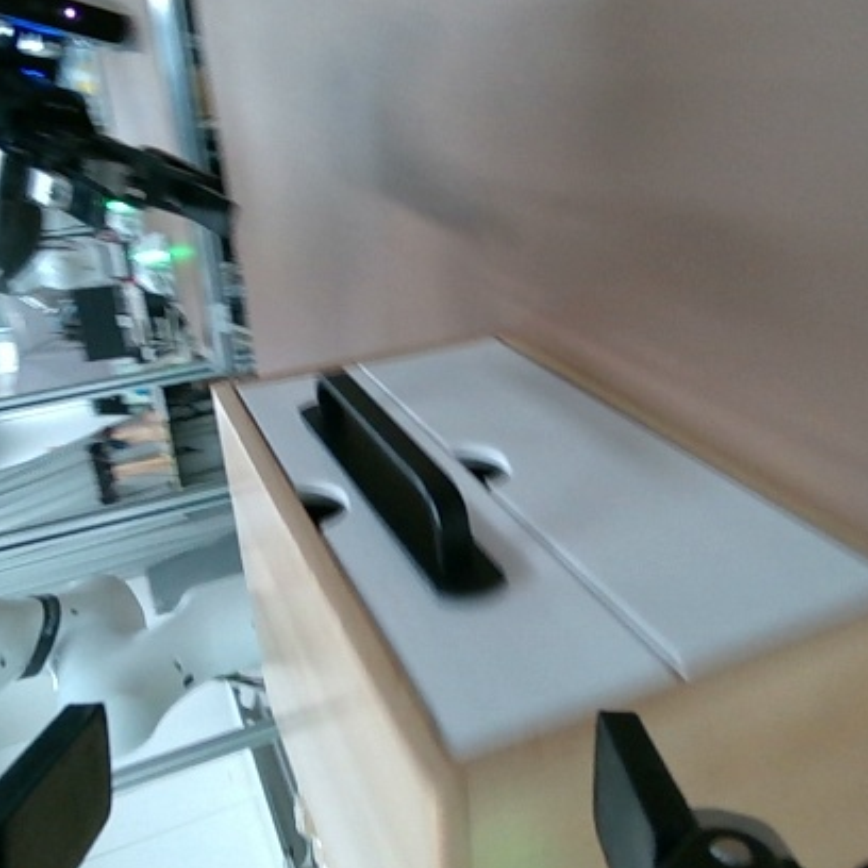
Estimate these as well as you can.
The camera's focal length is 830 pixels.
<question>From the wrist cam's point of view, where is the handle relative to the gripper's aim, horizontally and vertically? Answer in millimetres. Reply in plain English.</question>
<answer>3 mm right and 17 mm up to line up with the handle.</answer>
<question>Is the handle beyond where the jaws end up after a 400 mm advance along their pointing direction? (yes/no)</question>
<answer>No.</answer>
